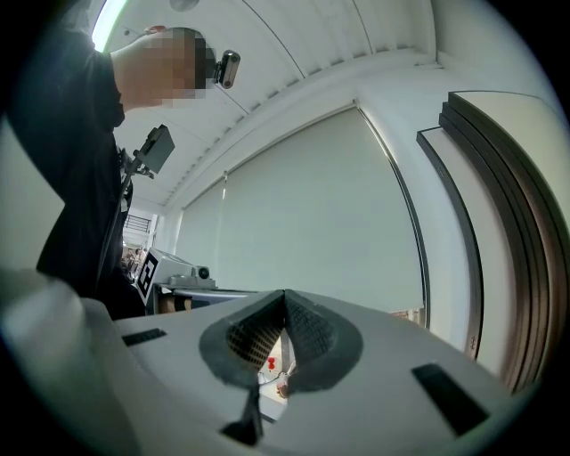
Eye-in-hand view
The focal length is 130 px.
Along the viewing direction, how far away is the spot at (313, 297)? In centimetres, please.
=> approximately 9.0 centimetres
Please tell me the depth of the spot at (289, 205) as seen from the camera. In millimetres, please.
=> approximately 1095 millimetres
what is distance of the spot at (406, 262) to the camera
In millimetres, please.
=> approximately 599 millimetres
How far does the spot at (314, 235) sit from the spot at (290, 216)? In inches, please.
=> approximately 10.0 inches
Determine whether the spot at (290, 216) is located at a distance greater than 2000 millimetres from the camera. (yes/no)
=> no
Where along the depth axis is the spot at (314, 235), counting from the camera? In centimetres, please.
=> approximately 92.9 centimetres
